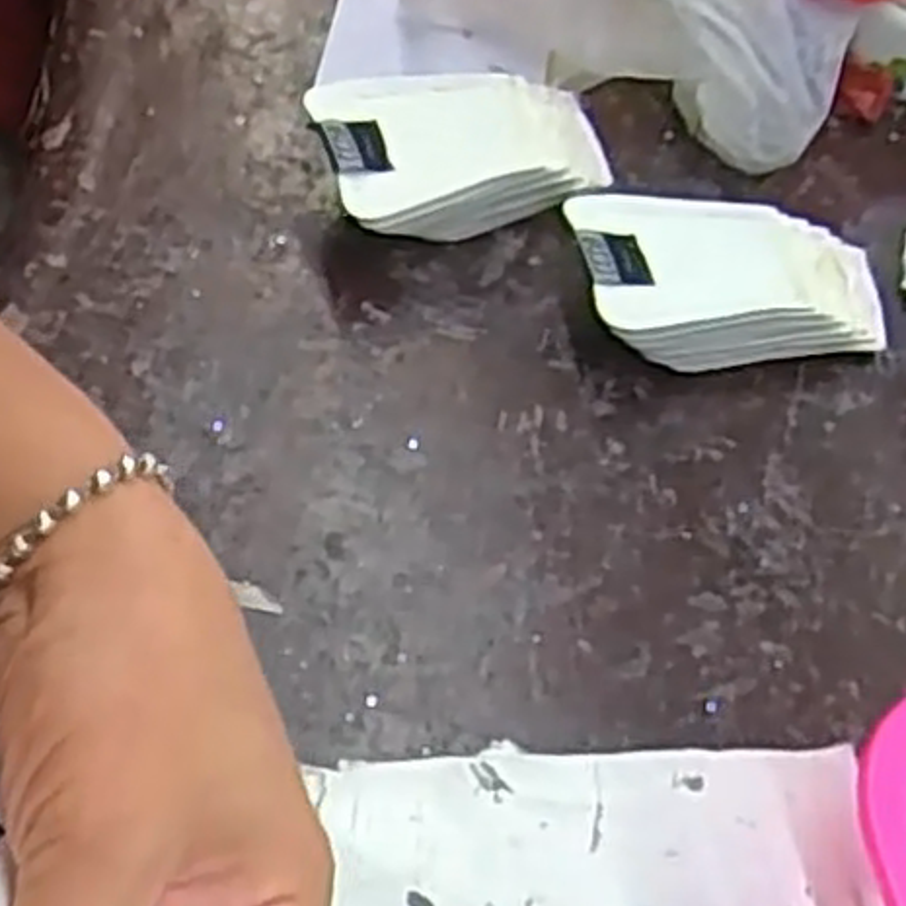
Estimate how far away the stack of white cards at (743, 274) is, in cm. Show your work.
Endpoints: (591, 288), (877, 288)
Physical span ≈ 13.8 cm
Span in pixels = 877 − 591 = 286 px
Focal length ≈ 1310 px
Depth = focal length × physical span / span in pixels = 1310 × 13.8 / 286 = 63.2 cm
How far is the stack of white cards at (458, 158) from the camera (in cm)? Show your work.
Endpoints: (329, 164), (603, 152)
Physical span ≈ 14.1 cm
Span in pixels = √((603 − 329)² + (164 − 152)²) = 274 px
Depth = focal length × physical span / span in pixels = 1310 × 14.1 / 274 = 67.4 cm
